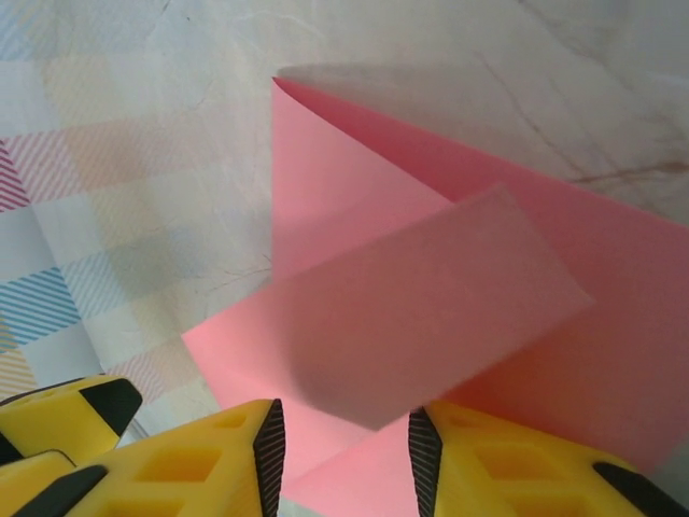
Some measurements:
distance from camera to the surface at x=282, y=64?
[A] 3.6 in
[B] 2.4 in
A
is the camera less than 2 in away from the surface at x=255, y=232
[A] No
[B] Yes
A
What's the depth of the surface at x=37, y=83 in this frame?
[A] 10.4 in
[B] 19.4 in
A
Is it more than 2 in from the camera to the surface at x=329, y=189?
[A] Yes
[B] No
A
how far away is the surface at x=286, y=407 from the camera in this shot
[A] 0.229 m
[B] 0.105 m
B
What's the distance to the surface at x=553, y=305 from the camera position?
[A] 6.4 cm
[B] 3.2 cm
A
